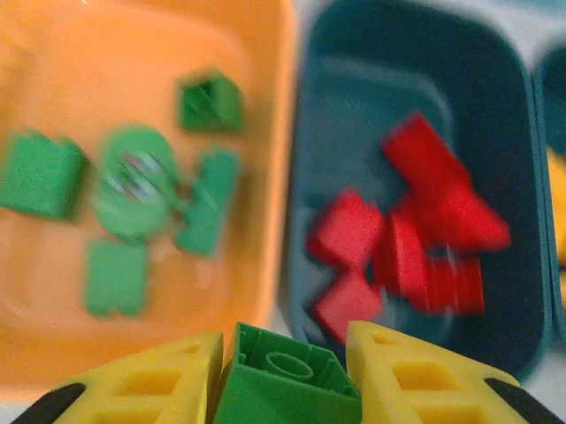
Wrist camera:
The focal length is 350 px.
1. Find a green brick. Give the pixel, then the depth in inches.
<287, 389>, 2.5 in
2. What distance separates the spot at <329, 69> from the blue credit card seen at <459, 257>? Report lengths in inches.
Can't see any blue credit card
3. Not the pixel distance, the real one: how far is the spot at <250, 29> from the spot at <290, 102>? Report lengths in inches.
Approx. 3.4 in
4. Point to the orange tub, then give the depth in inches.
<88, 71>, 8.7 in
